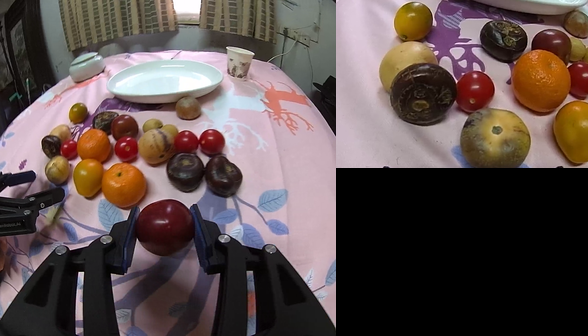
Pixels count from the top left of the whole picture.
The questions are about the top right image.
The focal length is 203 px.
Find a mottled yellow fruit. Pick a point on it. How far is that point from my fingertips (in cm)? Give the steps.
Where the fingertips would meet: pixel (471, 164), depth ≈ 13.1 cm
Mottled yellow fruit: pixel (495, 145), depth ≈ 10.6 cm
Ahead = object depth − fingertip depth = 10.6 − 13.1 = -2.5 cm
Right of the fingertips ≈ 1.3 cm
Down from the fingertips ≈ -1.7 cm
Straight-line distance = √(ahead² + right² + down²) = √((-2.5)² + 1.3² + (-1.7)²) = 3.3 cm
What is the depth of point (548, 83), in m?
0.13
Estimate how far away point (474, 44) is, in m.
0.19
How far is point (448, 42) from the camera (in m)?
0.19
